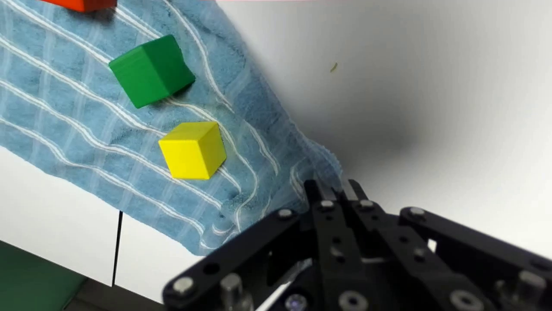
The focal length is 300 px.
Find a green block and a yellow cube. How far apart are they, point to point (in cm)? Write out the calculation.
Green block: pixel (152, 72), depth ~ 27.9 cm
Yellow cube: pixel (192, 147), depth ~ 31.1 cm
Offset in the image plane ~ 7.6 cm
Depth offset = 31.1 - 27.9 = 3.2 cm
Straight-line distance = sqrt(offset in the image plane**2 + depth offset**2) = sqrt(7.6**2 + 3.2**2) = 8.2 cm
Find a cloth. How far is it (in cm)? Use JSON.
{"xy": [75, 128], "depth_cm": 39.0}
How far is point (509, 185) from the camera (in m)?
0.323
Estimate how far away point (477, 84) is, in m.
0.279
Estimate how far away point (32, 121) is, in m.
0.403
